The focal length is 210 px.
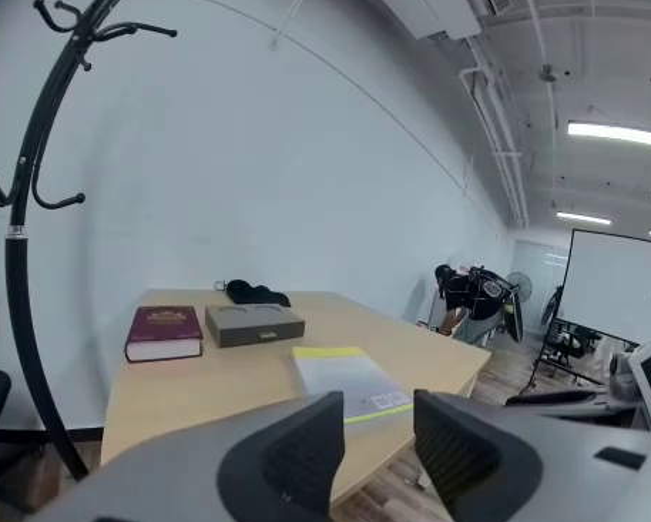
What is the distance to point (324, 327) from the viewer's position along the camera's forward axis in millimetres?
721

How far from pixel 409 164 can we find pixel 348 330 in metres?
1.595

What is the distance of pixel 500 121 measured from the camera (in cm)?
167.0

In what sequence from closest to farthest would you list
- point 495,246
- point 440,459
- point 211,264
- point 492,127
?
point 440,459
point 211,264
point 492,127
point 495,246

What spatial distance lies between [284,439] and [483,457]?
0.074m

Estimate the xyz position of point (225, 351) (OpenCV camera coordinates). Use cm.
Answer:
(-23.5, 19.8, 46.3)

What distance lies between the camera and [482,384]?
1.595 m

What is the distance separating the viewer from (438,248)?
2221mm

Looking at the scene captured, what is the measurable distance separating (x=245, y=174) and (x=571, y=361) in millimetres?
4275

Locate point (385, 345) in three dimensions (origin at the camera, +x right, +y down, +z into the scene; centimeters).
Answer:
(17.9, 26.1, 61.0)

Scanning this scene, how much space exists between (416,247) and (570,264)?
155.0 centimetres

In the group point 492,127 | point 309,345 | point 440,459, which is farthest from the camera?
point 492,127

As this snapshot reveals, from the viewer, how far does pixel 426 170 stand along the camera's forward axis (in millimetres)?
1869

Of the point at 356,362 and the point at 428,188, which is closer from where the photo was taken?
the point at 356,362

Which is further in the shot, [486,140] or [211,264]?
[486,140]

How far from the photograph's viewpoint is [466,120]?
226.9 cm

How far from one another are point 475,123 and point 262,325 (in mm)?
3670

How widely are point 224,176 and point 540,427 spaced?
115.8 centimetres

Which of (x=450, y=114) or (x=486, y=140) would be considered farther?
(x=486, y=140)

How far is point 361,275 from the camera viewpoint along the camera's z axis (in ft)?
5.109

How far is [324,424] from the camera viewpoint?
0.282 feet

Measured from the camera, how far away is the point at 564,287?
4.030ft

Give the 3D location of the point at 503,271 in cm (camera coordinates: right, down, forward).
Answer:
(429.4, 14.4, 413.4)
